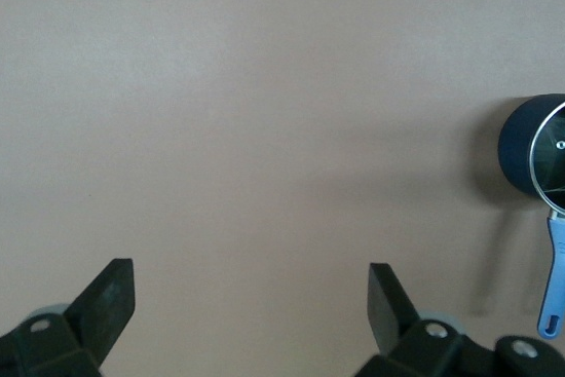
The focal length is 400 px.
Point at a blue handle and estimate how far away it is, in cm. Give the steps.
Location: (564, 235)
Edge pixels: (553, 338), (564, 219)
Apparent span = √((564 − 553)² + (338 − 219)²) = 120 px
Actual span ≈ 16.6 cm
Depth = focal length × actual span / apparent span = 400 × 16.6 / 120 = 55.3 cm
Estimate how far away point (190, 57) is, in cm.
58.2
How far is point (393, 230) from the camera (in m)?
0.614
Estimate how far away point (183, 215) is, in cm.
60.8
